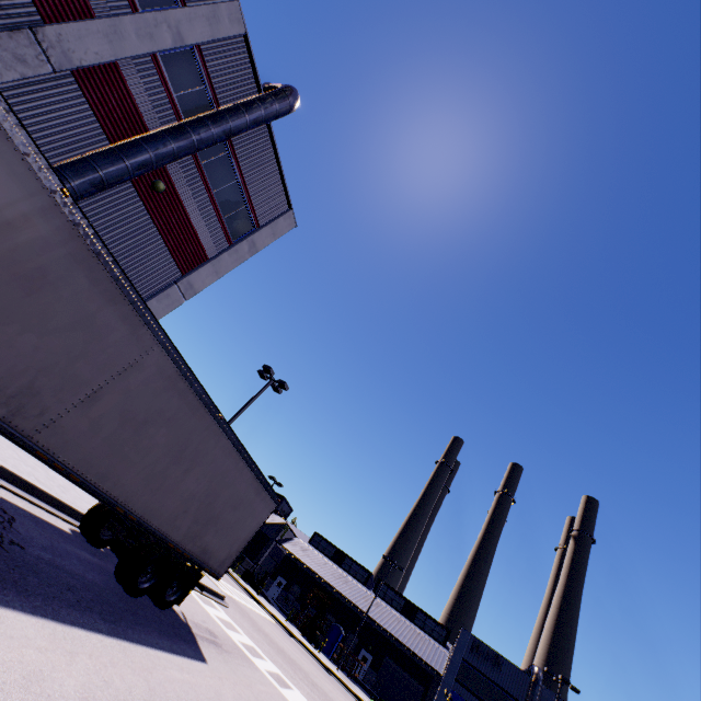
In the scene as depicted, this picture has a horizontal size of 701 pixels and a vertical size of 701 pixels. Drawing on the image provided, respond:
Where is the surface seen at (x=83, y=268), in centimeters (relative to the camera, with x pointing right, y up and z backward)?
(-427, 131, -561)

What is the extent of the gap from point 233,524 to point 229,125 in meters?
13.6

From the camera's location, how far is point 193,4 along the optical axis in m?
12.3

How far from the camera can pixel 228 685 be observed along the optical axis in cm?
812

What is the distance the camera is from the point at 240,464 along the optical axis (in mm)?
9961

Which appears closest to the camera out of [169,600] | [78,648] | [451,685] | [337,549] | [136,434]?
[78,648]

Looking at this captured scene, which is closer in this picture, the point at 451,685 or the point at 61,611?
the point at 61,611

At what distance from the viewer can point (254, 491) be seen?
10.8 metres

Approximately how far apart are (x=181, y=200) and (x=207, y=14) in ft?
21.1

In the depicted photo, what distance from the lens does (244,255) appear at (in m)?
17.2

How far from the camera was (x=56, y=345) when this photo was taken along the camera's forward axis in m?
5.61

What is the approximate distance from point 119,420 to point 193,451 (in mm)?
2110

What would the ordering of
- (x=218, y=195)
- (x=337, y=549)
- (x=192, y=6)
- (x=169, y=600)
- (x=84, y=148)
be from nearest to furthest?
(x=169, y=600)
(x=84, y=148)
(x=192, y=6)
(x=218, y=195)
(x=337, y=549)

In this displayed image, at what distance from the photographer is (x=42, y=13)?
9484 millimetres

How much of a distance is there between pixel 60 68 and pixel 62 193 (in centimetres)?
846

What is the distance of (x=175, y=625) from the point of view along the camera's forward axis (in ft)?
29.1

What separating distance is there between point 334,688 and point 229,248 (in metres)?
26.9

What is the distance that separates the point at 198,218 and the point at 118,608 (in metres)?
13.5

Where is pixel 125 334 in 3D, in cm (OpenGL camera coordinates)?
(-412, 29, -641)

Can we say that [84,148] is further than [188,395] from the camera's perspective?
Yes

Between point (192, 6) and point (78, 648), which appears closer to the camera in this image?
point (78, 648)

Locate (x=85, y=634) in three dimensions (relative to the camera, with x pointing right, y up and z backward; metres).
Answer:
(-4.01, -4.31, -5.32)

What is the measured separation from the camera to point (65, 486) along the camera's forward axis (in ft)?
36.4
